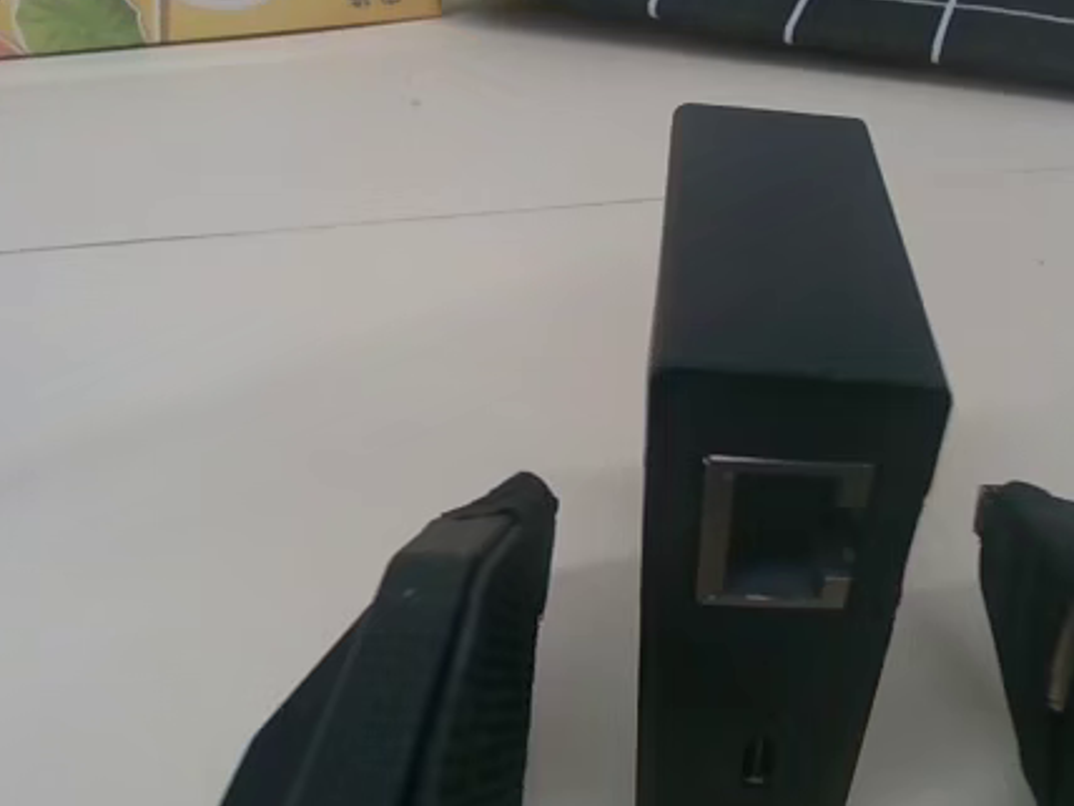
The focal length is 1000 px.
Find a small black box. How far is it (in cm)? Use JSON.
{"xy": [796, 377], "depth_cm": 6.9}
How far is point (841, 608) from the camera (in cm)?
8.0
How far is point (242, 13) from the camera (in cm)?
28.8
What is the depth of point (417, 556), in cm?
7.8
